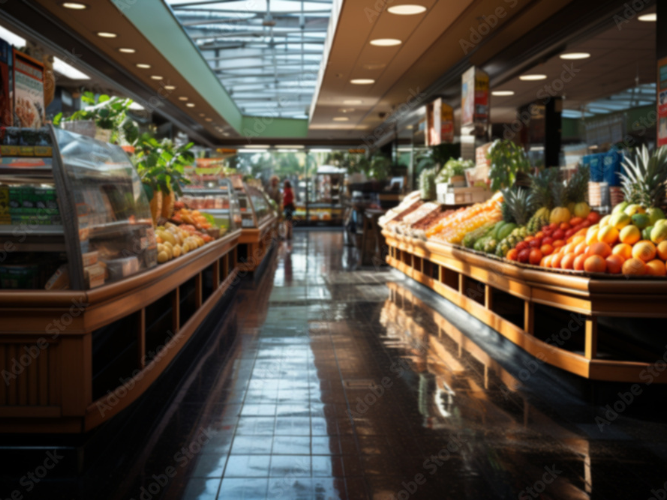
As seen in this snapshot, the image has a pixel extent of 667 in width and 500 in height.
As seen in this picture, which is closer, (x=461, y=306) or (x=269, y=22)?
(x=461, y=306)

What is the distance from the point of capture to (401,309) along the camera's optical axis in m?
7.10

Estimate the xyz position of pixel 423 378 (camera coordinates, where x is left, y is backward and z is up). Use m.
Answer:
(-0.61, -4.32, -0.87)

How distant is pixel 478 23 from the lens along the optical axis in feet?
22.8

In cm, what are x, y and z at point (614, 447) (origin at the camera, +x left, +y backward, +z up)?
(-138, -312, -97)

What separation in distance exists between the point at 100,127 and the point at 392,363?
8.90 ft

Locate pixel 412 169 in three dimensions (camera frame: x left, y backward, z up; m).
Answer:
(-1.73, -13.96, 1.77)

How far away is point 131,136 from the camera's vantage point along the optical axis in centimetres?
529

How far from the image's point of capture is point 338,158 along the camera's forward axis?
78.3ft

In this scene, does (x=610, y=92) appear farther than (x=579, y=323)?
Yes

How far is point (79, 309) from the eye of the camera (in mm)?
2723

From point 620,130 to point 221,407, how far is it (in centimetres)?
950

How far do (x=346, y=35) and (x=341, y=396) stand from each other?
5048 millimetres

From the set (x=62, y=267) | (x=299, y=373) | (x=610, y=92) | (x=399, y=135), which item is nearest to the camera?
(x=62, y=267)

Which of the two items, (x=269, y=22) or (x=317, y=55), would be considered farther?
(x=317, y=55)

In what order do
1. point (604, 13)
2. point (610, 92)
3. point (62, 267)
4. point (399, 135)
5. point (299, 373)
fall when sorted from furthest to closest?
point (399, 135)
point (610, 92)
point (604, 13)
point (299, 373)
point (62, 267)

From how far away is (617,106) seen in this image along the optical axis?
37.0ft

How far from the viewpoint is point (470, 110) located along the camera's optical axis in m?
8.21

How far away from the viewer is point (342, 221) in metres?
24.1

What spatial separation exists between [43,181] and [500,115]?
11.8m

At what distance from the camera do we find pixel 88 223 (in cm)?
297

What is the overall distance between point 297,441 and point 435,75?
8095mm

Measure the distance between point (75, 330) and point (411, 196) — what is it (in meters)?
8.54
